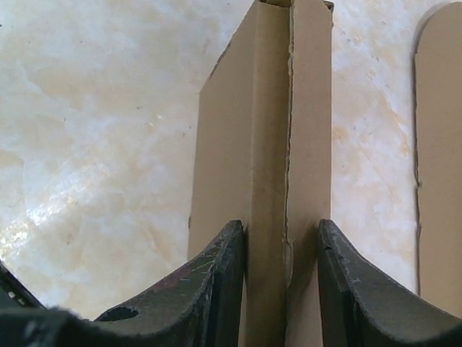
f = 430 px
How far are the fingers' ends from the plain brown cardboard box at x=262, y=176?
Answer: 22mm
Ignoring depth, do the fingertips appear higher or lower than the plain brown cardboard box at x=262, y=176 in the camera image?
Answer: lower
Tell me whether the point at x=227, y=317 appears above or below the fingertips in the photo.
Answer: below
